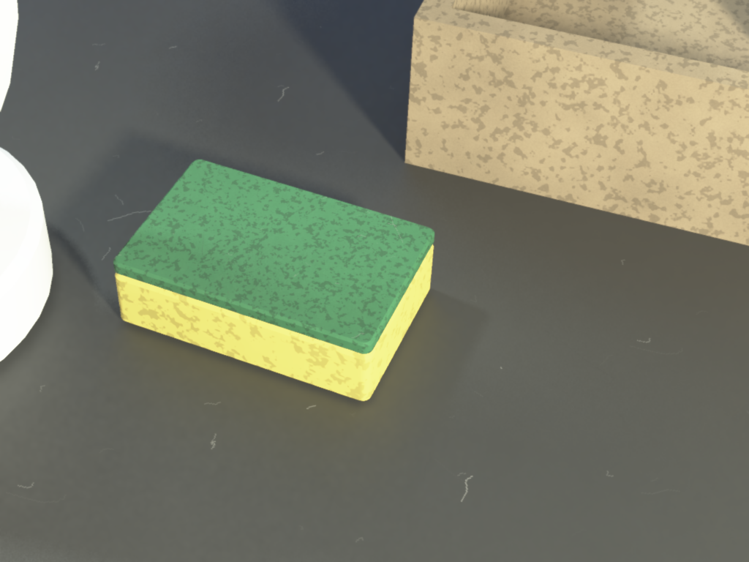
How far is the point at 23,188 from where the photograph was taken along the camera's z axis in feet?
1.655

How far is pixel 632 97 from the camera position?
51.7 cm

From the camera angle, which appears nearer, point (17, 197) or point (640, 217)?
point (17, 197)

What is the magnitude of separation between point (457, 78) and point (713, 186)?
0.113 meters

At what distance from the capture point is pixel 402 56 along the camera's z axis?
635 millimetres

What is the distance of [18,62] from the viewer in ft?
2.038

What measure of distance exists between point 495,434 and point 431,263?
7.5cm

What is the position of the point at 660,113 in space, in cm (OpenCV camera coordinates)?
(11.3, -6.6, 51.8)

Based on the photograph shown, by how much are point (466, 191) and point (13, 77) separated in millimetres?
220

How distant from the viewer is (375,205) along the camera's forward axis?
55.7 centimetres

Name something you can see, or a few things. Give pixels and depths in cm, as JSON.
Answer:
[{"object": "sponge", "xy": [276, 277], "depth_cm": 47.9}]

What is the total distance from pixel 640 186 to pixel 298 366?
16.8 centimetres

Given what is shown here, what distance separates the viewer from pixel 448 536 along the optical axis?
0.439 m

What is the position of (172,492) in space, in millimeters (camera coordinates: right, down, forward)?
(-69, 72, 448)

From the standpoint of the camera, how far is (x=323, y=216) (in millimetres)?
503

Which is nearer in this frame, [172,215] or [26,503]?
[26,503]

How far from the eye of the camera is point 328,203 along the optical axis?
1.668ft

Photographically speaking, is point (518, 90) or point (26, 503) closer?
point (26, 503)
